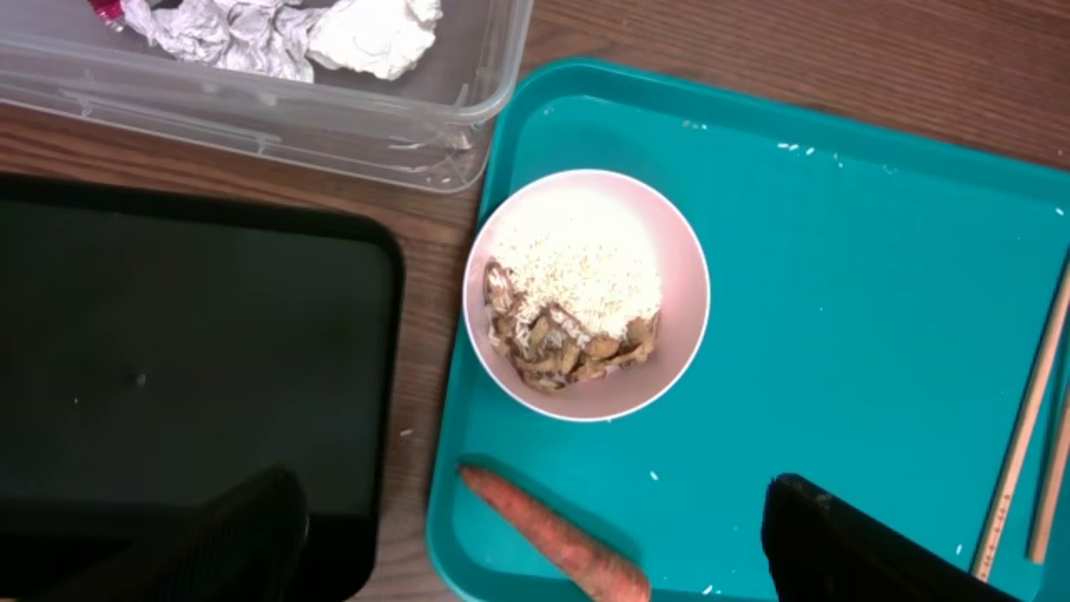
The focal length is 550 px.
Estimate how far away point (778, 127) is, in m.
0.31
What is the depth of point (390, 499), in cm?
29.7
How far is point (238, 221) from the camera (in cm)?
27.9
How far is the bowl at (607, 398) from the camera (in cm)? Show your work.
True size ≈ 12.1 cm
Opposite edges: (586, 169), (586, 420)
Apparent size = 420 - 169 = 251 px
Depth = focal length * true size / apparent size = 550 * 12.1 / 251 = 26.5 cm
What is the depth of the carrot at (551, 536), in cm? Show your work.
True size ≈ 2.1 cm
Opposite edges: (541, 553), (564, 518)
Apparent size = sqrt((564 - 541)^2 + (553 - 518)^2) = 42 px
Depth = focal length * true size / apparent size = 550 * 2.1 / 42 = 27.5 cm
